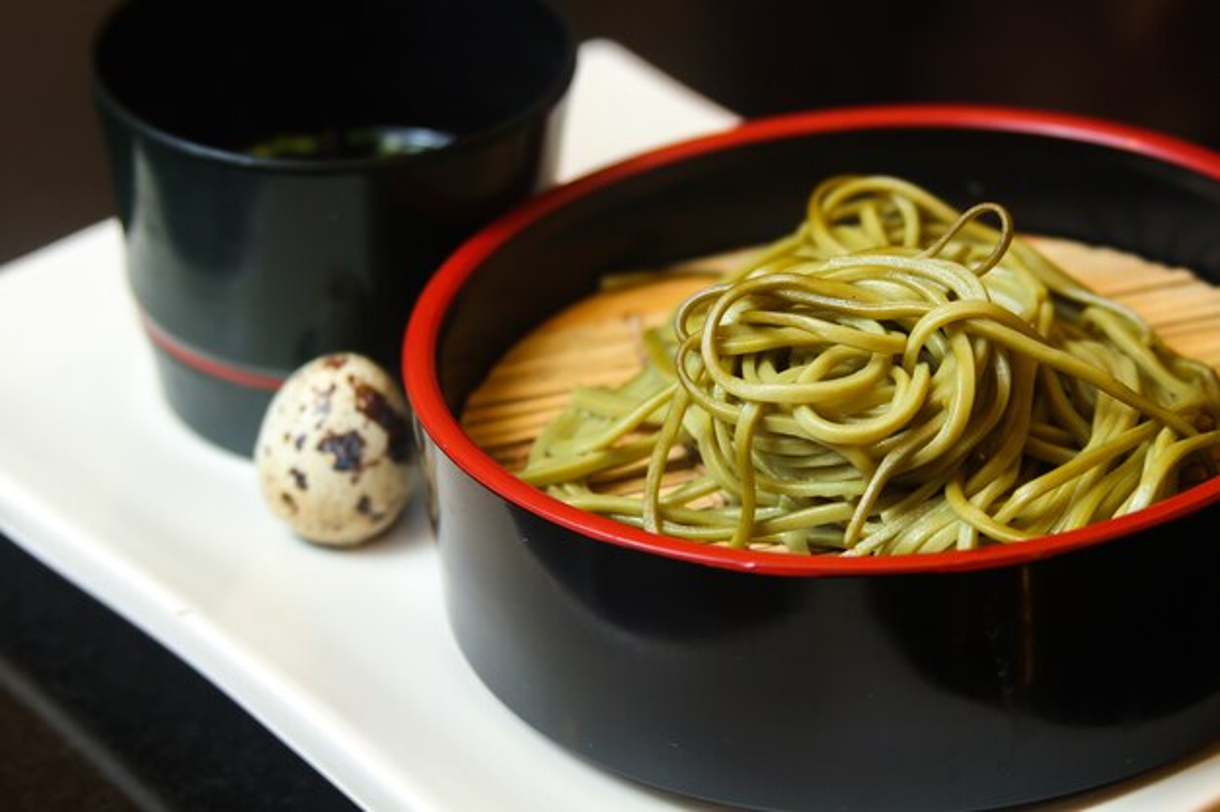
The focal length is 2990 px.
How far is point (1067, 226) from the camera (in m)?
0.525
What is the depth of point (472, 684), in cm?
46.3
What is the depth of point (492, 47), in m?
0.566
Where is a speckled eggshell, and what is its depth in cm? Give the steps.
Location: (336, 450)
Opposite edges: (332, 544), (340, 353)
Apparent size = sqrt((340 - 332)^2 + (544 - 353)^2) = 191 px
True size ≈ 3.1 cm
Depth = focal length * true size / apparent size = 2990 * 3.1 / 191 = 48.5 cm
